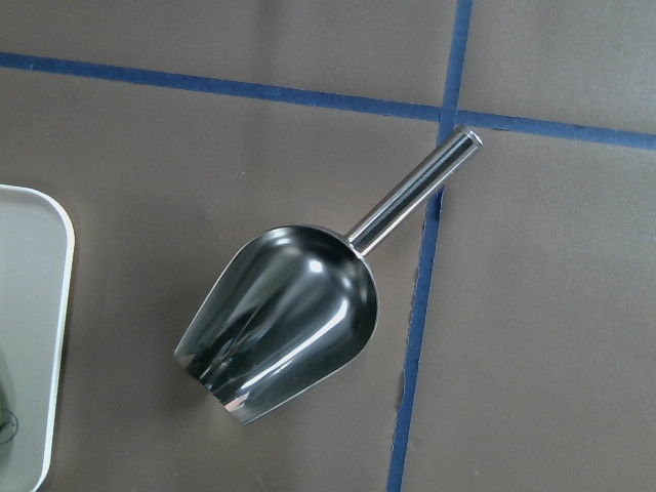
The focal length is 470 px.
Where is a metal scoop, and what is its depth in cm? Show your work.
Position in the image: (288, 313)
Edges: (210, 391), (470, 130)
Span in the image = sqrt((470 - 210)^2 + (391 - 130)^2) = 368 px
Real span: about 23.5 cm
Depth = focal length * real span / span in the image = 470 * 23.5 / 368 = 30.0 cm
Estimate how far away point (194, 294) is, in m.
0.33
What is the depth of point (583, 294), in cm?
32.7
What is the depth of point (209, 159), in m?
0.33
